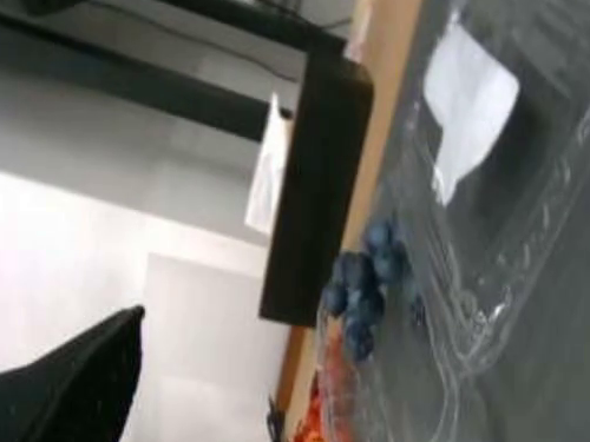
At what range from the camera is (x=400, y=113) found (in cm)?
48.0

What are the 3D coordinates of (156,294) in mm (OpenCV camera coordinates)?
(-198, 80, 832)

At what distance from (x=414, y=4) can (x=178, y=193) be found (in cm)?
46.5

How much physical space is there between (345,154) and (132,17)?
842 mm

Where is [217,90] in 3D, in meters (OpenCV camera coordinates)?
(-0.117, -0.148, 0.907)

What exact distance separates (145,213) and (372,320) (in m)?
0.502

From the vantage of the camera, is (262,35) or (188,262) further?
(262,35)

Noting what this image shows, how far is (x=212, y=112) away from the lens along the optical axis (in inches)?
35.26

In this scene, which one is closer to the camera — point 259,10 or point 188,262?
point 188,262

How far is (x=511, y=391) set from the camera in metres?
0.224

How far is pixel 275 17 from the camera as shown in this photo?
1.370 metres

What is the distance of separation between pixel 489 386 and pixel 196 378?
691mm

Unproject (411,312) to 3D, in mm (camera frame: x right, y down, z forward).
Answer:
(75, 45, 362)

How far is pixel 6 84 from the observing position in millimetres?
926

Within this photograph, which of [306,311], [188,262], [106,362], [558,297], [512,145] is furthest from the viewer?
[188,262]

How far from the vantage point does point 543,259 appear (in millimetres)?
217

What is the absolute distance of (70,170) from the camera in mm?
821

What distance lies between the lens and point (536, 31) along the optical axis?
10.23 inches

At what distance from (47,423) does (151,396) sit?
2.817 ft

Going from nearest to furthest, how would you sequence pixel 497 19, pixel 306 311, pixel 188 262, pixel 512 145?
pixel 512 145 < pixel 497 19 < pixel 306 311 < pixel 188 262

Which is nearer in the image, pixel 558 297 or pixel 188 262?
pixel 558 297

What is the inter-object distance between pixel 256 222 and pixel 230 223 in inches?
6.27

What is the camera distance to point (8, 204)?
2.599 feet
